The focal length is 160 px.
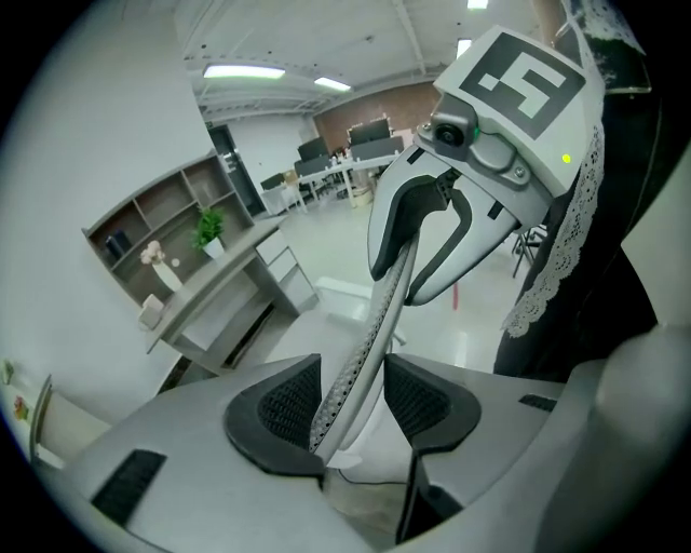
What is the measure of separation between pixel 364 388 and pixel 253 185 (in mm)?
4593

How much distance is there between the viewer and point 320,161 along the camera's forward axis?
2.485m

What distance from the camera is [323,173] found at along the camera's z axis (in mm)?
2578

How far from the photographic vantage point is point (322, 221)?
9.006ft

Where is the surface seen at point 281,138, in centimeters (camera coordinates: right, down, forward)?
(-189.7, -387.2, 360.0)

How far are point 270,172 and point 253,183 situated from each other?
61.2cm

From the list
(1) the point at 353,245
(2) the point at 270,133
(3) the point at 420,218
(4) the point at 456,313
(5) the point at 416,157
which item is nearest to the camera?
(5) the point at 416,157

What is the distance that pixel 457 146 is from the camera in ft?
0.234

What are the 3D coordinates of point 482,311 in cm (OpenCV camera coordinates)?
(84.0, 22.5, 84.9)

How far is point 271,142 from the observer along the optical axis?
133.77 inches

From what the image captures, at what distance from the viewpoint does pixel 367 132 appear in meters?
1.913

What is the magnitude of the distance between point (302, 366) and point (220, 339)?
118.8cm

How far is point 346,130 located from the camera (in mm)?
4071

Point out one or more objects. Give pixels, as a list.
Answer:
- mesh backrest (373, 335)

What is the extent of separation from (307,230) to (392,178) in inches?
106.84

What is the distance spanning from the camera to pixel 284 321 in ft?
4.086

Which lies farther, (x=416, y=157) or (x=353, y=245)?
(x=353, y=245)

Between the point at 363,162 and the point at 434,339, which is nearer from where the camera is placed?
the point at 434,339
